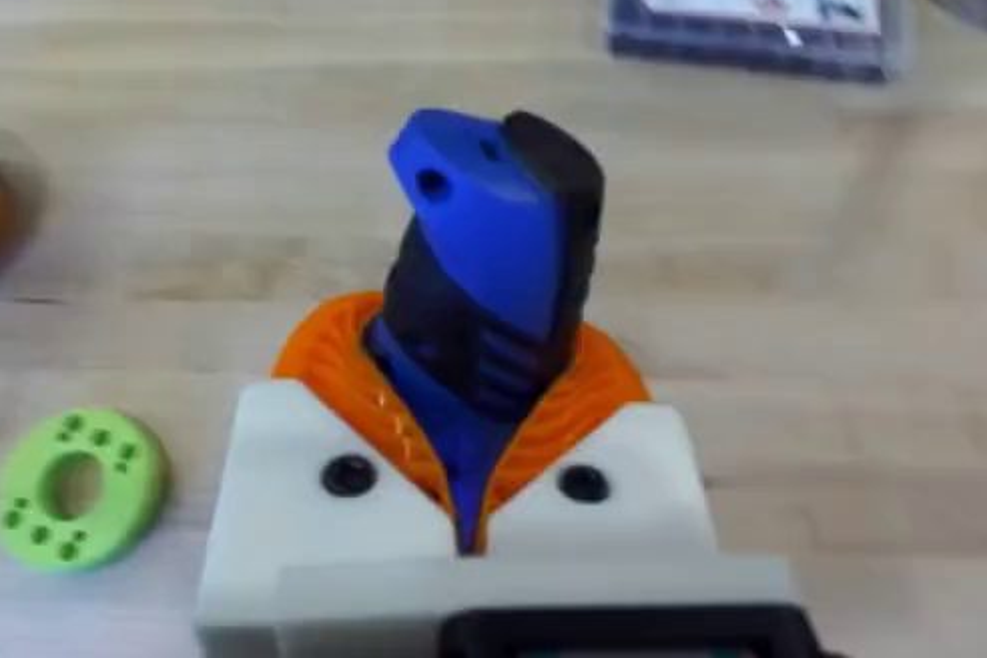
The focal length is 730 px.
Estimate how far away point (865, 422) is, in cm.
41.6
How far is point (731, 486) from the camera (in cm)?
40.5
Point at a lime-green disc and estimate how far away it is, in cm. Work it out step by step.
Location: (53, 540)
Edge pixels: (79, 410), (79, 568)
Apparent size = 568 - 410 = 158 px
True size ≈ 8.7 cm
Distance = focal length × true size / apparent size = 730 × 8.7 / 158 = 40.2 cm
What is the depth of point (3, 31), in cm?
57.1
